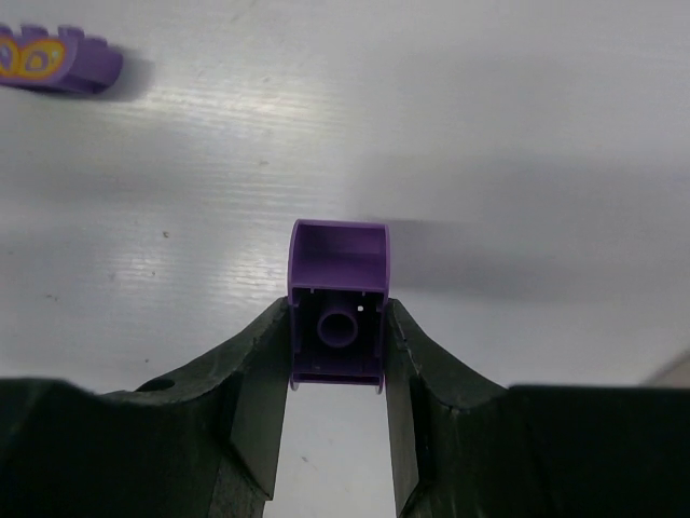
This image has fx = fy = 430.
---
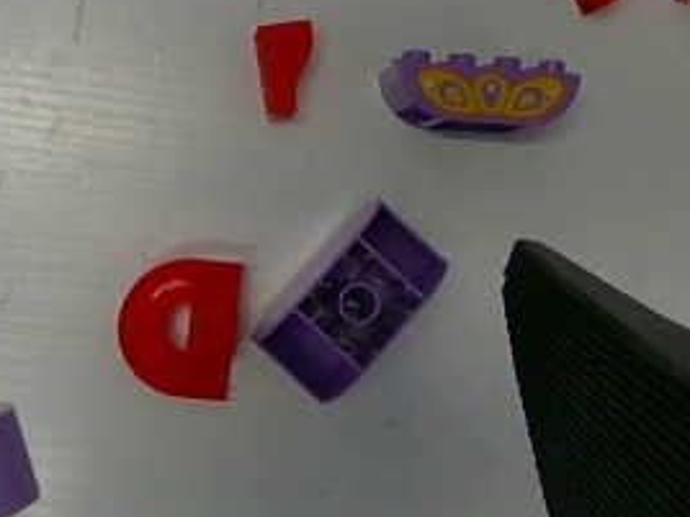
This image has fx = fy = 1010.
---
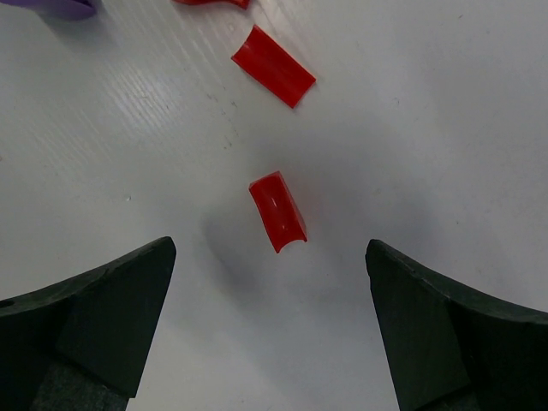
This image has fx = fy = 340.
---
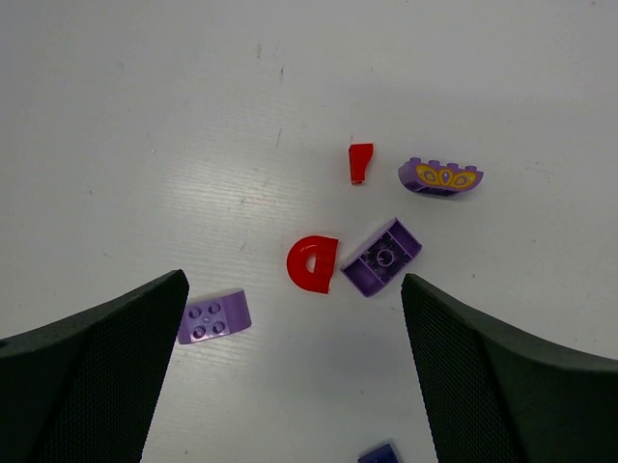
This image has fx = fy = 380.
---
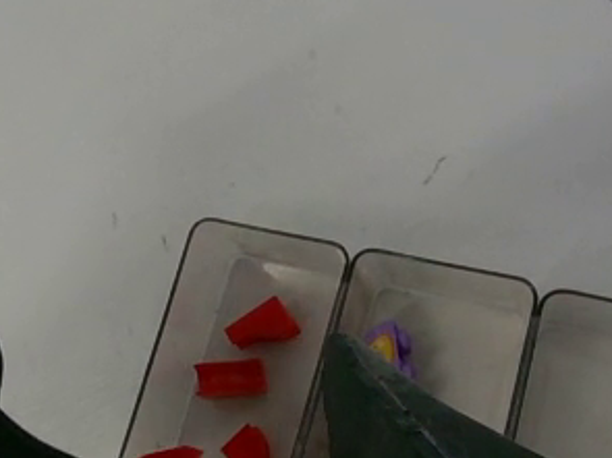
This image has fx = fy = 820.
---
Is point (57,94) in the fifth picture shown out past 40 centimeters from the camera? yes
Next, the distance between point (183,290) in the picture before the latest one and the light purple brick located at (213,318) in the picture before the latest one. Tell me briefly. Roughly 16.5 centimeters.
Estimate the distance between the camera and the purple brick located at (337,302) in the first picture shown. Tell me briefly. It's roughly 13.5 centimeters from the lens.
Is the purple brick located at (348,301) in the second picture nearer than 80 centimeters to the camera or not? yes
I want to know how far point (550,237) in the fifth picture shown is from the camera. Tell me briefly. The depth is 41.8 centimeters.
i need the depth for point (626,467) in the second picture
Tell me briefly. I'd estimate 10.7 centimeters.
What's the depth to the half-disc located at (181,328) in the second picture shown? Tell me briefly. Its depth is about 34.4 centimeters.
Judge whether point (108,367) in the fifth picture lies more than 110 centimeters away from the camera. no
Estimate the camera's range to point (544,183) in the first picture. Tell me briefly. 19.8 centimeters.
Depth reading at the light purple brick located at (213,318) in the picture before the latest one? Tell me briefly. Around 30.7 centimeters.
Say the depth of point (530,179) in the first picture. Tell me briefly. The depth is 19.8 centimeters.
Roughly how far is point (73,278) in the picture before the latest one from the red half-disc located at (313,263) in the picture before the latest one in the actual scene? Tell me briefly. My estimate is 20.7 centimeters.
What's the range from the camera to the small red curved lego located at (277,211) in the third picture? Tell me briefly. The depth is 16.0 centimeters.
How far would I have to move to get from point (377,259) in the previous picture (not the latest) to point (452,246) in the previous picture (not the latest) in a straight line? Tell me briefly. Approximately 8.6 centimeters.
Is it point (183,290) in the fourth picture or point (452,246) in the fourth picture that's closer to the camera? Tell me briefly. The nearer one is point (183,290) in the fourth picture.
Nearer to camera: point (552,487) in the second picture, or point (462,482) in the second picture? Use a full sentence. It looks like point (552,487) in the second picture is nearer.
